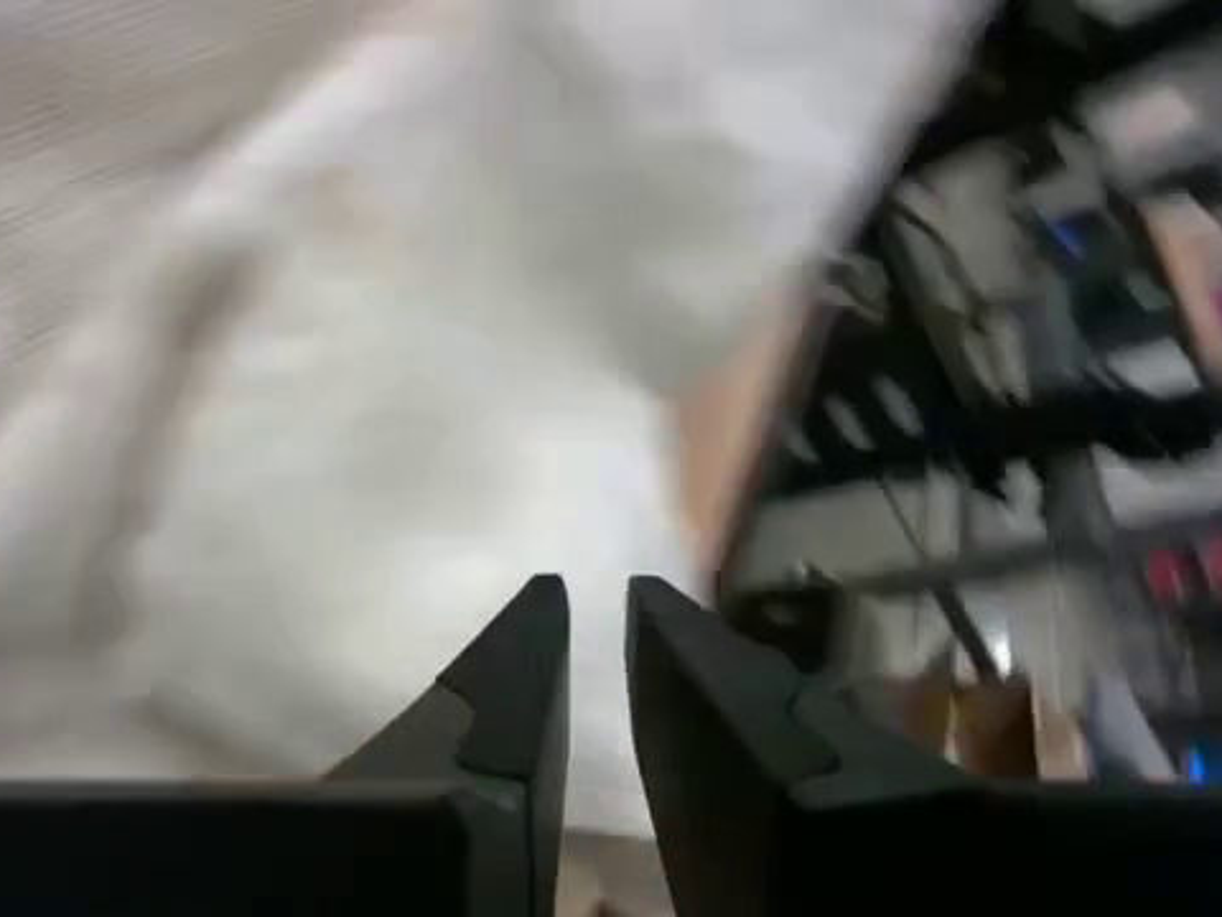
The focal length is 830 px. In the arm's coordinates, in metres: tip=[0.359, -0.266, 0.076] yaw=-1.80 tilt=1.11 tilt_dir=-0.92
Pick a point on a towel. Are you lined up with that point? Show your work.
Towel: pixel (212, 332)
Going straight down, the gripper lands at: (297, 666)
Error right in the image ≈ -0.024 m
Error up in the image ≈ 0.059 m
Image right, in the arm's axes = (cos(yaw), sin(yaw)) = (cos(-1.80), sin(-1.80)) = (-0.227, -0.974)
Image up, in the arm's axes = (-sin(yaw), cos(yaw)) = (0.974, -0.227)
Move = error right * image right + error up * image up = -0.024 * (-0.227, -0.974) + 0.059 * (0.974, -0.227) = (0.063, 0.010) m
Target = tip + move = (0.359, -0.266) + (0.063, 0.010) = (0.422, -0.256) m
Length of the move = sqrt(0.063^2 + 0.010^2) = 0.064 m
Lined up (within 0.02 m)? 0.064 >= 0.02, so no
